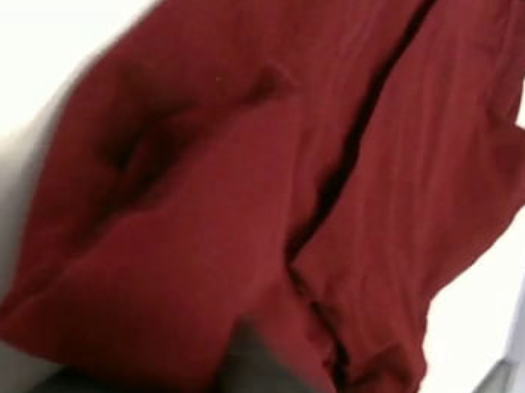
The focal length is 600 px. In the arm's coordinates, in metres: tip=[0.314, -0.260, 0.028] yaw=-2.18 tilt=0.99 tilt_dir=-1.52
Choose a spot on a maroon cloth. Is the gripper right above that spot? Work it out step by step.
Maroon cloth: pixel (292, 151)
Going straight down, the gripper lands at: (137, 297)
Offset right in the picture ≈ 0.035 m
Offset up in the picture ≈ 0.037 m
Picture right, in the arm's axes = (cos(yaw), sin(yaw)) = (cos(-2.18), sin(-2.18)) = (-0.572, -0.820)
Picture up, in the arm's axes = (-sin(yaw), cos(yaw)) = (0.820, -0.572)
Move = offset right * picture right + offset up * picture up = 0.035 * (-0.572, -0.820) + 0.037 * (0.820, -0.572) = (0.010, -0.050) m
Target = tip + move = (0.314, -0.260) + (0.010, -0.050) = (0.324, -0.310) m
Length of the move = sqrt(0.010^2 + (-0.050)^2) = 0.051 m
Lined up (within 0.02 m)? 0.051 >= 0.02, so no
